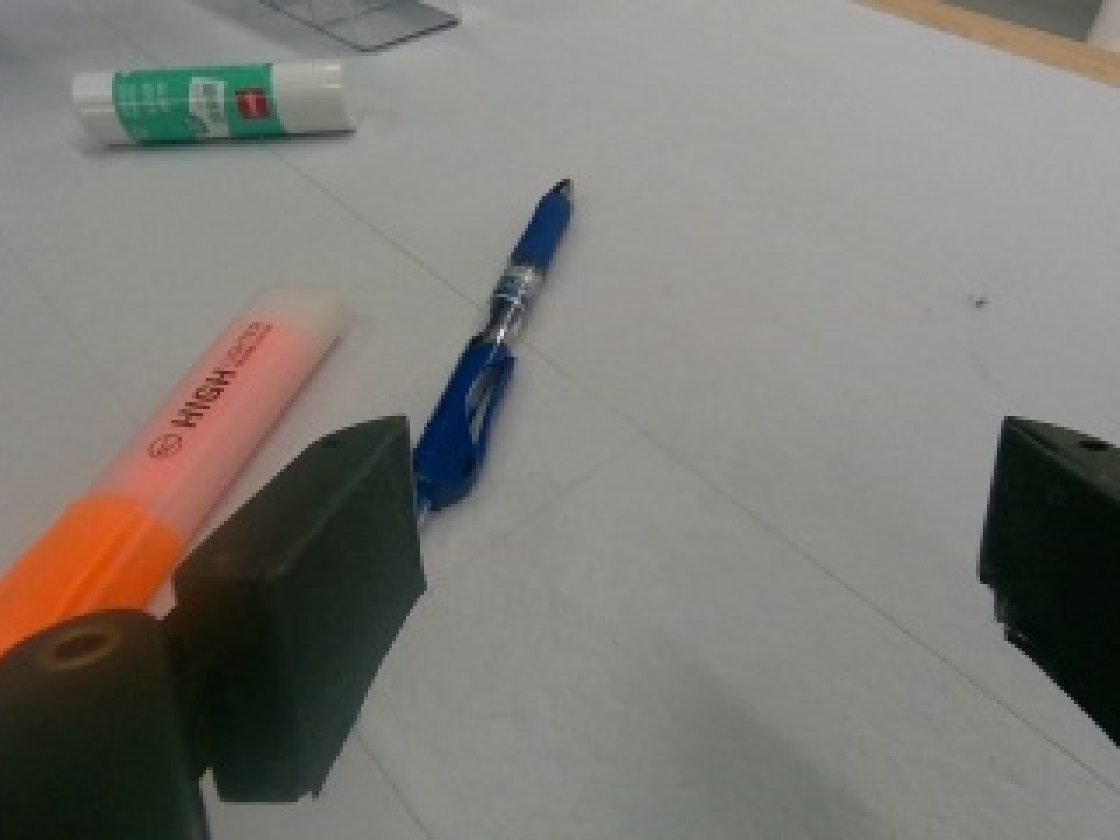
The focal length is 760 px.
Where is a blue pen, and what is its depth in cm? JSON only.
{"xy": [449, 449], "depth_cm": 17.7}
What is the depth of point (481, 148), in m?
0.29
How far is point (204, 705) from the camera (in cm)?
6.6
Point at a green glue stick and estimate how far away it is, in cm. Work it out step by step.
Pixel: (243, 99)
Endpoints: (78, 111), (348, 96)
Span in the image = sqrt((348 - 78)^2 + (111 - 96)^2) = 270 px
Actual span: about 9.6 cm
Distance from the camera = focal length * actual span / span in the image = 760 * 9.6 / 270 = 27.0 cm
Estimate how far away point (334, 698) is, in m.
0.07
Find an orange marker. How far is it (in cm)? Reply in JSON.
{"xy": [99, 561], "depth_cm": 14.8}
